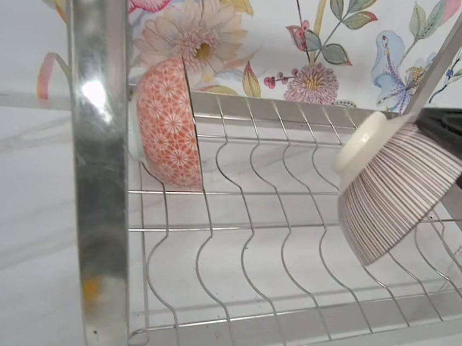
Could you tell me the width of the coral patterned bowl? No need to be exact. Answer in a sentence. A grasp on the coral patterned bowl requires a jaw opening of about 45 mm.
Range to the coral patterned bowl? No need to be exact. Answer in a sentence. The estimated depth of the coral patterned bowl from the camera is 289 mm.
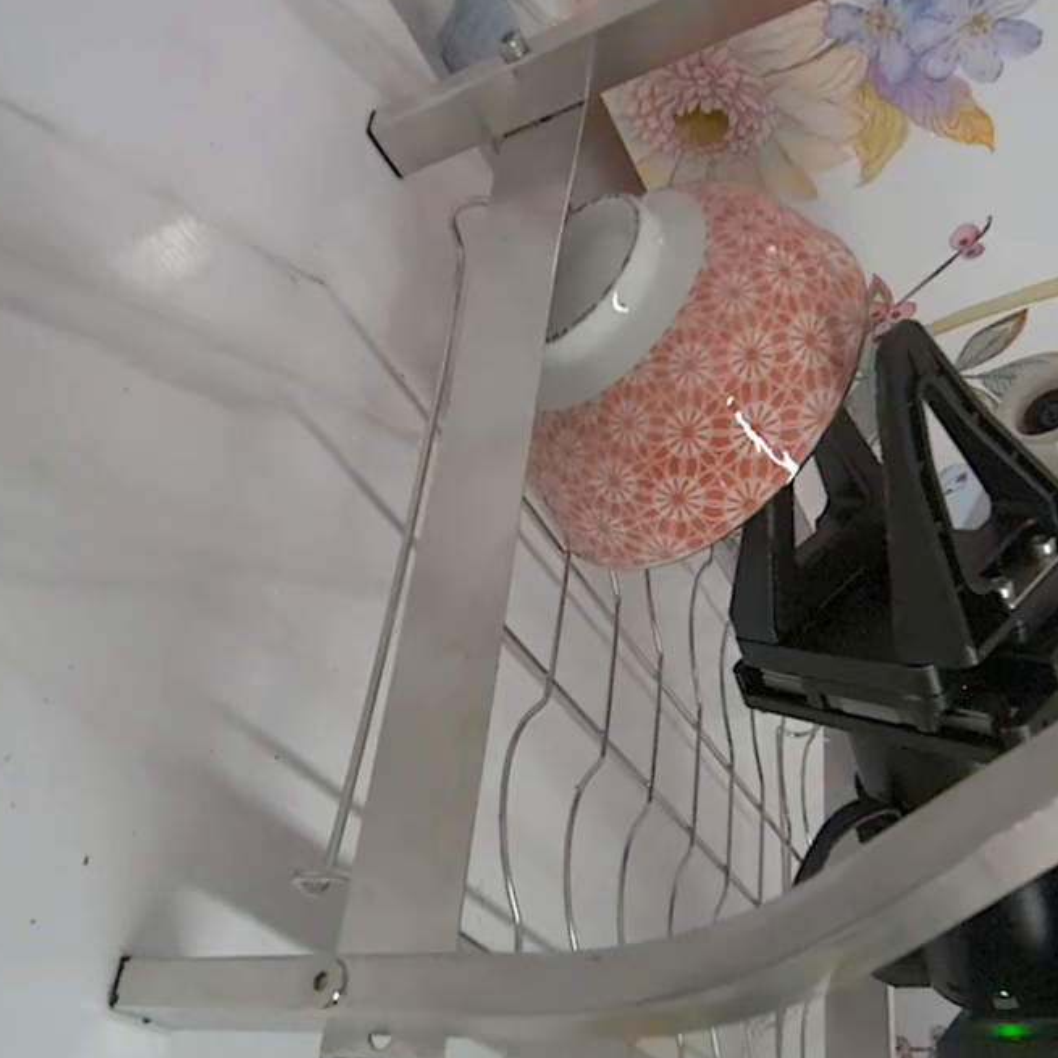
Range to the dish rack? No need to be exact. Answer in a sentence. The estimated depth of the dish rack from the camera is 173 mm.
